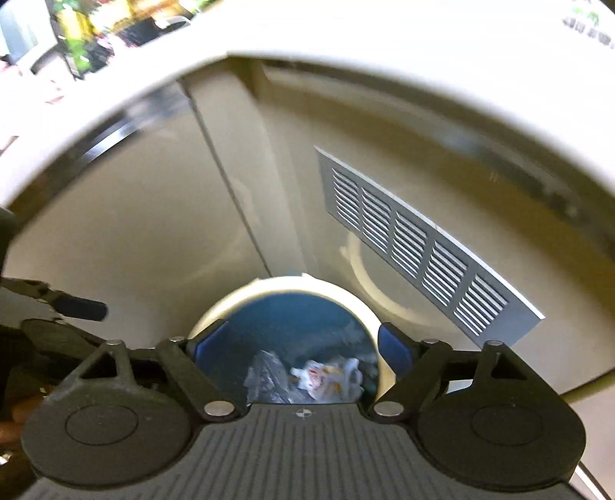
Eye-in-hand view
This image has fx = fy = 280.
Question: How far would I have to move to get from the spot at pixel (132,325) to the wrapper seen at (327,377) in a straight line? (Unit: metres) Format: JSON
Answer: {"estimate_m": 0.354}

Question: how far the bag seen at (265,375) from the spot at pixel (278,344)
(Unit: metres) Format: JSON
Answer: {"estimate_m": 0.063}

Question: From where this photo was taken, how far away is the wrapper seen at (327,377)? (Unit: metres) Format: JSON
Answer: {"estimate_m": 0.507}

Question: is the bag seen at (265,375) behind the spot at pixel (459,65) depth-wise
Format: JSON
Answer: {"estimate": true}

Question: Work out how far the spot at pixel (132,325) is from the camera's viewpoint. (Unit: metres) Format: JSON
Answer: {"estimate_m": 0.372}

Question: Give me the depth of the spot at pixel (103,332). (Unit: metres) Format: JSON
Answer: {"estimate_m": 0.343}

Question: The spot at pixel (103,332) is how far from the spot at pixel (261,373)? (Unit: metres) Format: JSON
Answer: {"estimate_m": 0.283}

